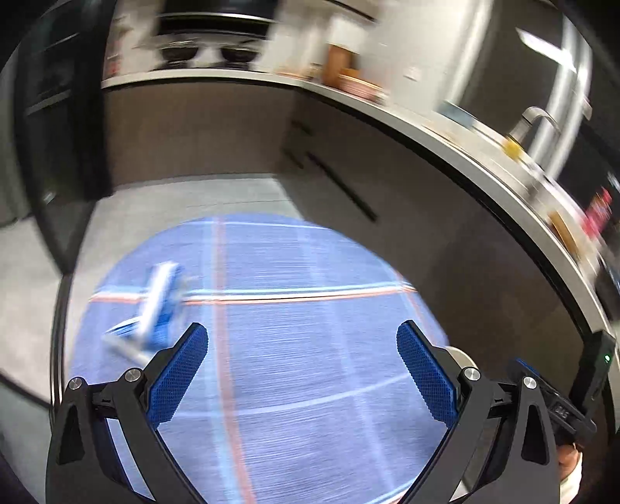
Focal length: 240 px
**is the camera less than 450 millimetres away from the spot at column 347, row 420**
yes

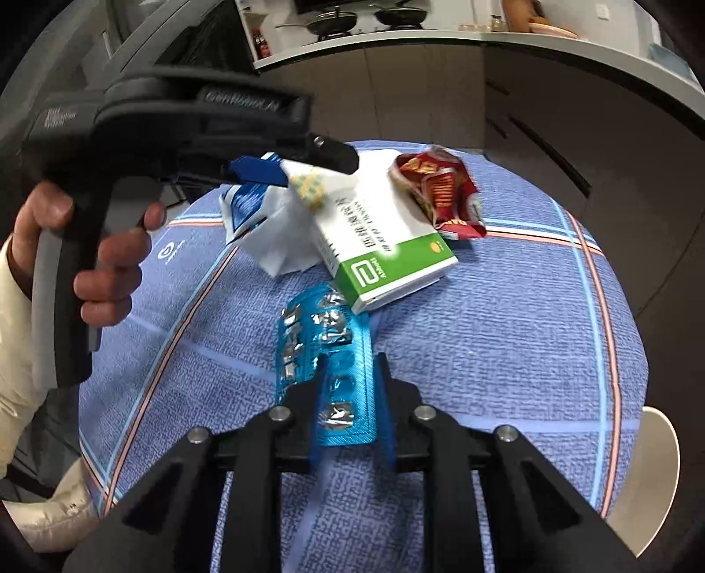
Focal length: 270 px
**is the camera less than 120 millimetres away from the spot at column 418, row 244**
no

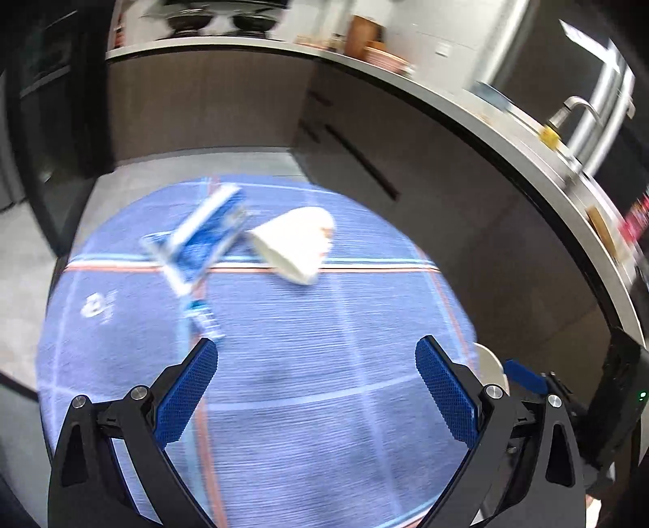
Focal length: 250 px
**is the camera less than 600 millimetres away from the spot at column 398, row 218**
no

